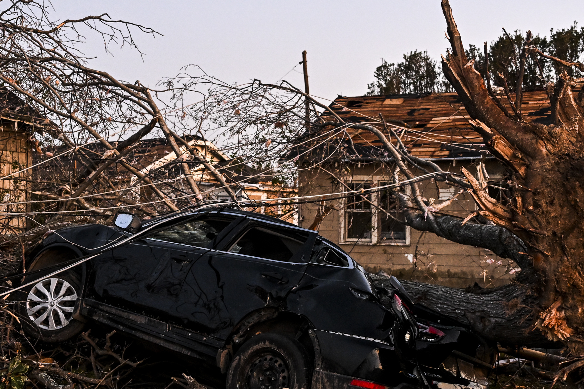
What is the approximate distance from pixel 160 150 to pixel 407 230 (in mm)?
8416

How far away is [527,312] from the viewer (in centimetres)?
569

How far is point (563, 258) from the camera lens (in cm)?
527

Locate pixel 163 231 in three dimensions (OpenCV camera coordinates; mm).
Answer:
(-1189, 343, 6781)

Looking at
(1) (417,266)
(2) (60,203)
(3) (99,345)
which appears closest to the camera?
(3) (99,345)

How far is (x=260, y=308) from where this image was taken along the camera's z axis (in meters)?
5.97

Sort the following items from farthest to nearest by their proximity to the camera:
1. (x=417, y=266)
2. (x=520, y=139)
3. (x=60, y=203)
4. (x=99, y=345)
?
(x=417, y=266) > (x=60, y=203) > (x=99, y=345) > (x=520, y=139)

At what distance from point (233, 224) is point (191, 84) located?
1966 millimetres

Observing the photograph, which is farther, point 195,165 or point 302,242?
point 195,165

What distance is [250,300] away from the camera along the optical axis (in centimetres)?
602

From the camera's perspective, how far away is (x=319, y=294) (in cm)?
583

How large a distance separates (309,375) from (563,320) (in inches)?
77.0

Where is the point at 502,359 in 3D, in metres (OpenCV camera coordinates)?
(2.59, 2.03, 8.90)

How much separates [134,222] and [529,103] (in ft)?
37.9

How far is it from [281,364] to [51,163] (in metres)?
4.03

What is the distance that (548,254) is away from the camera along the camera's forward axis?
17.2ft

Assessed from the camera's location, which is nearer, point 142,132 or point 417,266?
point 142,132

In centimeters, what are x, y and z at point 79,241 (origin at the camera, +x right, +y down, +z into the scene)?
(-200, 45, 693)

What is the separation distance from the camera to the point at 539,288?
533cm

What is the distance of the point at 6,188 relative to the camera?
274 inches

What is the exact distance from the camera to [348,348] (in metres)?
5.65

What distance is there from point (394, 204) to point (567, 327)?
968cm
